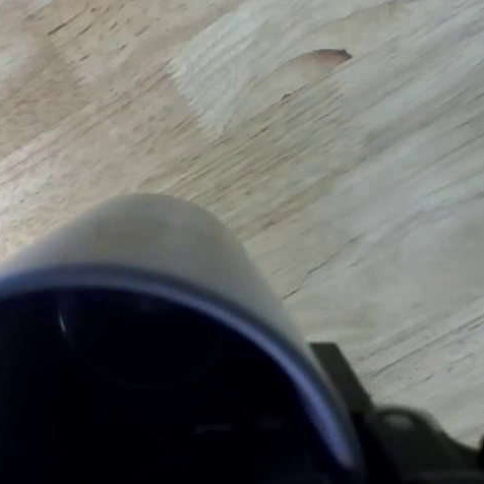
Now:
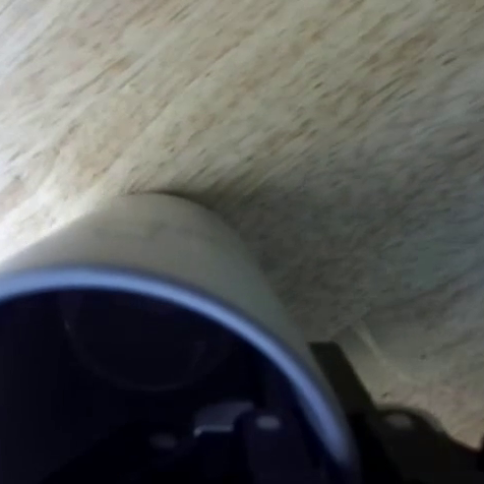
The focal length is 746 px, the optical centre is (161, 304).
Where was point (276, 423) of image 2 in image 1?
on the gripper
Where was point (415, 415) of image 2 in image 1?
on the gripper
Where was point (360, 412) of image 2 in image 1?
on the gripper
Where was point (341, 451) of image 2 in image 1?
on the gripper
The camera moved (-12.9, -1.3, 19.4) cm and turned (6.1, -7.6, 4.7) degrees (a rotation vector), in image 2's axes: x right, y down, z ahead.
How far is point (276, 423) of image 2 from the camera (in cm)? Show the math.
Same point in image 1: it moves with the camera, so can't triangulate
Estimated depth: about 12.7 cm
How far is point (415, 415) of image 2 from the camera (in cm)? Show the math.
Same point in image 1: it moves with the camera, so can't triangulate
Estimated depth: about 13.1 cm
